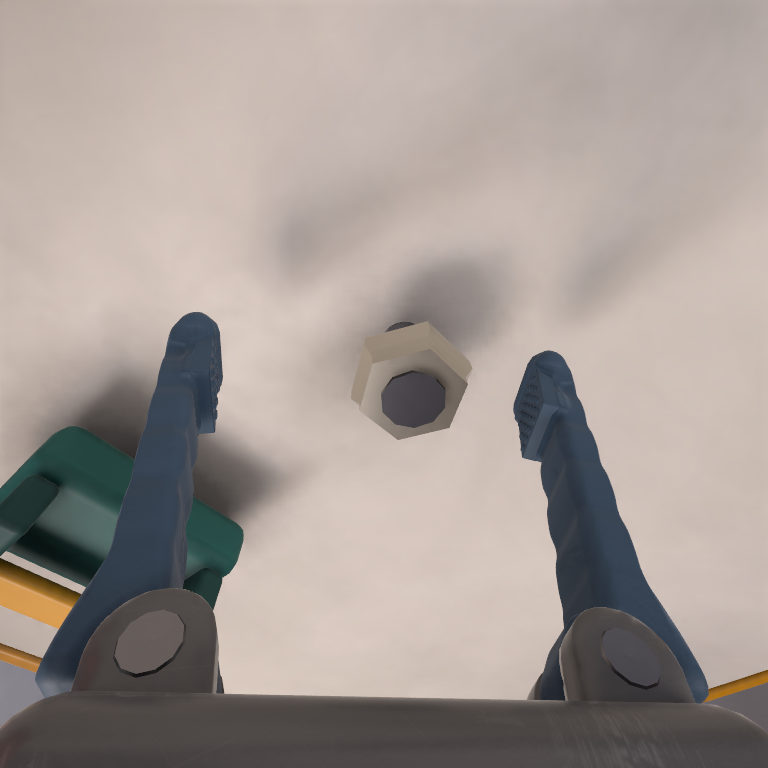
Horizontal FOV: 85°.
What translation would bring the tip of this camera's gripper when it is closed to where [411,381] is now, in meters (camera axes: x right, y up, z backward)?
(0.015, -0.007, 0.007)

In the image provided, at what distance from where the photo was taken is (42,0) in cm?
14.7

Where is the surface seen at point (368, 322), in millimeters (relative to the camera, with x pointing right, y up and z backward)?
(-8, 32, -216)

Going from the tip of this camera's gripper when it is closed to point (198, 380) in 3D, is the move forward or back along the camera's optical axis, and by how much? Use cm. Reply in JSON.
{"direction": "back", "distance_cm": 4.5}

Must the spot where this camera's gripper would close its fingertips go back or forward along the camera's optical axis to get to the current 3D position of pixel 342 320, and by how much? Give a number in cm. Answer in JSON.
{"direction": "forward", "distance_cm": 3.8}

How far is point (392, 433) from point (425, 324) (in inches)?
1.99

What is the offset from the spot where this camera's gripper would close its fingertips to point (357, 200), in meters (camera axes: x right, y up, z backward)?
(-0.008, 0.074, -0.008)

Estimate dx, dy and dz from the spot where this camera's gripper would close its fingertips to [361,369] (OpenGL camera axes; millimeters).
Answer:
(-6, -2, -4)

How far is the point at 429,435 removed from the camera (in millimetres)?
256

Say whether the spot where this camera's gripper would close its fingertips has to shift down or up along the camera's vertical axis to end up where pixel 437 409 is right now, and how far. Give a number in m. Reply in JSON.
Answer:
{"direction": "down", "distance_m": 0.019}

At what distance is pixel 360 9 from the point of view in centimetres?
15.1

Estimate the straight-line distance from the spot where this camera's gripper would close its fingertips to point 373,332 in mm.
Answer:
46

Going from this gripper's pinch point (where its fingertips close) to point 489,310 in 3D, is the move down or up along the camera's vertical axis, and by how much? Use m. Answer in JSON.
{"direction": "up", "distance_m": 0.030}

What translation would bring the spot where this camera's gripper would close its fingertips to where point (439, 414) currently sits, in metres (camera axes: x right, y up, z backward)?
(0.028, -0.021, -0.006)

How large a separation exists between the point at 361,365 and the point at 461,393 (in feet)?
0.145

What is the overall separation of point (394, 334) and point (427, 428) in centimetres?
4.5

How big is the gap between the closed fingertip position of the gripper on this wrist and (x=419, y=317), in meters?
0.052

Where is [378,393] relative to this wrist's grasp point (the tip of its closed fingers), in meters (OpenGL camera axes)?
(0.001, -0.012, 0.001)

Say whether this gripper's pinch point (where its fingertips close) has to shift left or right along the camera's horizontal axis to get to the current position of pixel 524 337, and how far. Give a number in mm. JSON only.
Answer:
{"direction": "right", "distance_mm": 79}

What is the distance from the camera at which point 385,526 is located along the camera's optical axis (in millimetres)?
299
